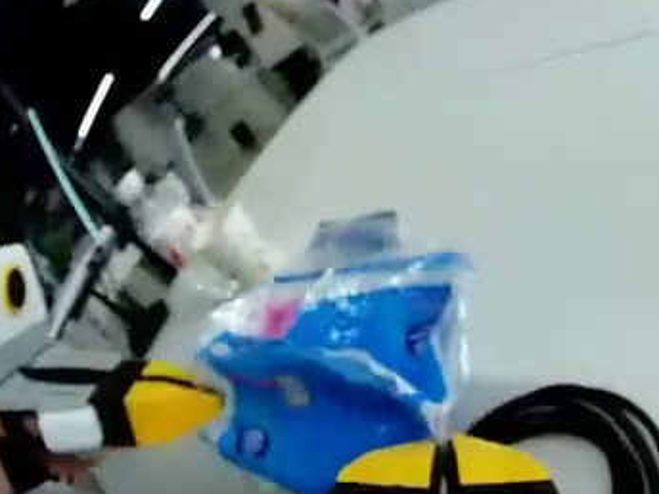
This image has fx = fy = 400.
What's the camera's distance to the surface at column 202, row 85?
431.7 cm
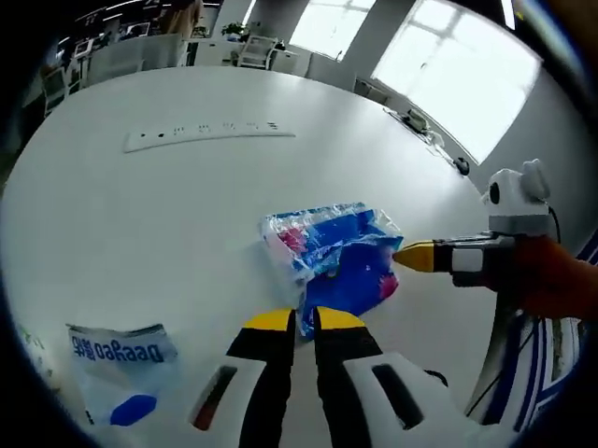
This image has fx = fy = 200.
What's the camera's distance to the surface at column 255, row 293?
14.8 cm
